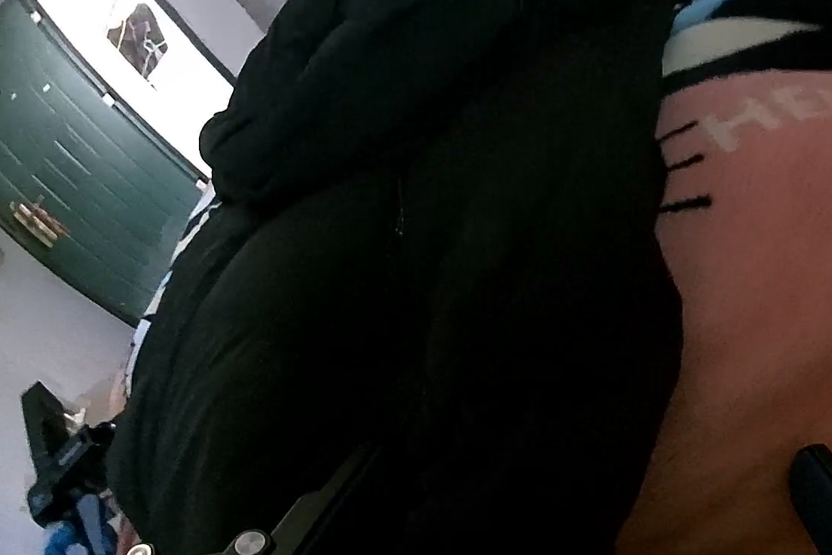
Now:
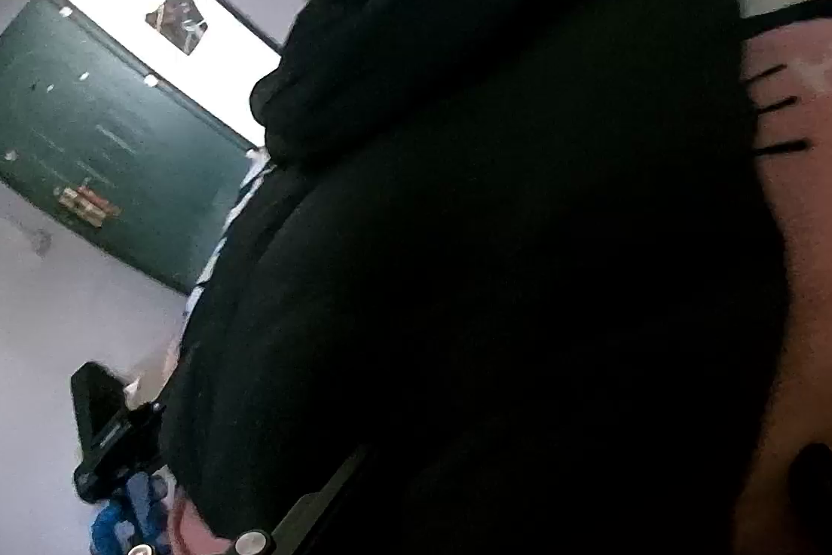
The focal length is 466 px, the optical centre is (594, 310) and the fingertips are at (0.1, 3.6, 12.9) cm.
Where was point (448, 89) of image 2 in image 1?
[383, 141]
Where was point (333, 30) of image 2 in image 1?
[283, 76]
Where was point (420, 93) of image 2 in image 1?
[356, 144]
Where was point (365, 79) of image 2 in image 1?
[307, 128]
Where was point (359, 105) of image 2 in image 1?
[299, 152]
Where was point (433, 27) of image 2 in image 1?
[372, 81]
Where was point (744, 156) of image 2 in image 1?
[651, 213]
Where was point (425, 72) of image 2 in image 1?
[362, 124]
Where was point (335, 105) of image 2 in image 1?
[281, 152]
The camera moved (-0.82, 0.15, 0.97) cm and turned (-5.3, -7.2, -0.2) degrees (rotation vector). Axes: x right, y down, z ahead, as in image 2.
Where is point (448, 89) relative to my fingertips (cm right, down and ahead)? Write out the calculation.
Same point in image 1: (383, 141)
Lens distortion: too large to triangulate
Estimated depth ≈ 18.2 cm
Right of the camera ≈ -6.4 cm
Down from the camera ≈ -9.8 cm
From the fingertips = (right, down, depth) - fingertips = (-6.4, -9.8, 18.2) - (0.1, 3.6, 12.9) = (-6.5, -13.4, 5.3) cm
Would closing now pinch that exact spot? no
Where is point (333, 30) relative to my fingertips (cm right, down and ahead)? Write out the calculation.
Same point in image 1: (283, 76)
Lens distortion: too large to triangulate
Estimated depth ≈ 17.9 cm
Right of the camera ≈ -13.4 cm
Down from the camera ≈ -14.4 cm
From the fingertips = (right, down, depth) - fingertips = (-13.4, -14.4, 17.9) - (0.1, 3.6, 12.9) = (-13.5, -18.0, 5.0) cm
Would closing now pinch that exact spot? no
